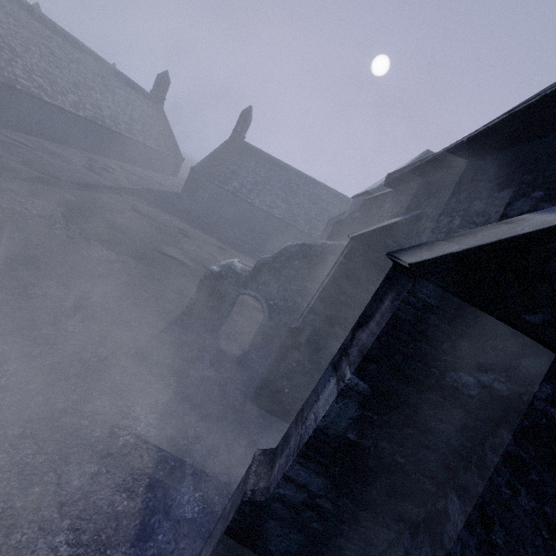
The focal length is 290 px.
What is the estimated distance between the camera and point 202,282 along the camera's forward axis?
9.70 m

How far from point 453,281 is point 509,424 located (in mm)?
1112

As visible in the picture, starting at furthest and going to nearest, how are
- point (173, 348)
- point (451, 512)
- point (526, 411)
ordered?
point (173, 348)
point (451, 512)
point (526, 411)

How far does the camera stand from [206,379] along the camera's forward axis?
7382mm

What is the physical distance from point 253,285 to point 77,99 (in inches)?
1130

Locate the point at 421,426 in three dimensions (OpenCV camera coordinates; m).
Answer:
(1.11, 1.14, 2.24)

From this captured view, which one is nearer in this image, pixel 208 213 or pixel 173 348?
pixel 173 348

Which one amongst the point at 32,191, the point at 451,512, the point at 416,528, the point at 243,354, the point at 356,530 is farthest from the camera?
the point at 32,191

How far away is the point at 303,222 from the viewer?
33.6 m

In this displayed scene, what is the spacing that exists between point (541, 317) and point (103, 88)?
1606 inches

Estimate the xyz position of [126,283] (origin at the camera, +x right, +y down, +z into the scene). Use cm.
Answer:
(-501, 19, 967)

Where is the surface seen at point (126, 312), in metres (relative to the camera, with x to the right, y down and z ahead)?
(-4.27, 0.98, 8.25)

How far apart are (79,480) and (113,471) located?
44cm

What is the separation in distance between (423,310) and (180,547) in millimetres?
4682

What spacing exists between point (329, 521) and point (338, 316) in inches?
171

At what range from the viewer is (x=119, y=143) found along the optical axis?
3216 cm

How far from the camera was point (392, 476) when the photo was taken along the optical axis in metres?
2.37

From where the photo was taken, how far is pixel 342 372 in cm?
243

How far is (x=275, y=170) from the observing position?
36.8 meters

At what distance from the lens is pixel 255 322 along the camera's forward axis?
465 inches

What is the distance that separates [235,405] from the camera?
704 cm

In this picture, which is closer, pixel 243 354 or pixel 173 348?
pixel 173 348

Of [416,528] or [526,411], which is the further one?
[416,528]
